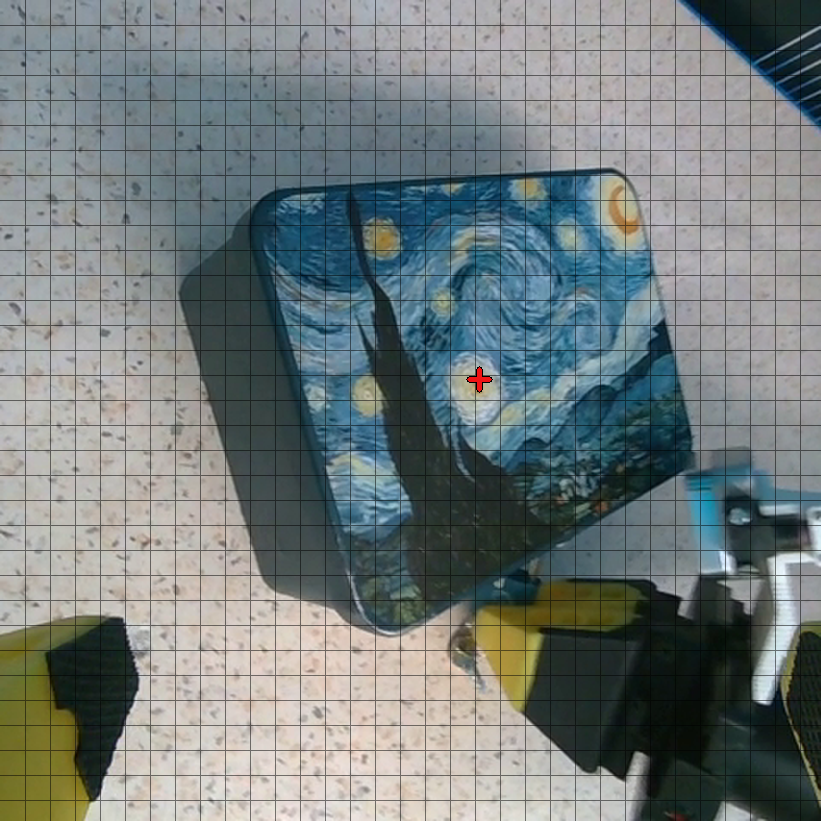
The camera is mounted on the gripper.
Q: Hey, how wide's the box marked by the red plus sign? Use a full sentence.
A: The box marked by the red plus sign has a width of 125mm.
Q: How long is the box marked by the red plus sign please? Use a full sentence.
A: The physical length of the box marked by the red plus sign comes to roughly 183mm.
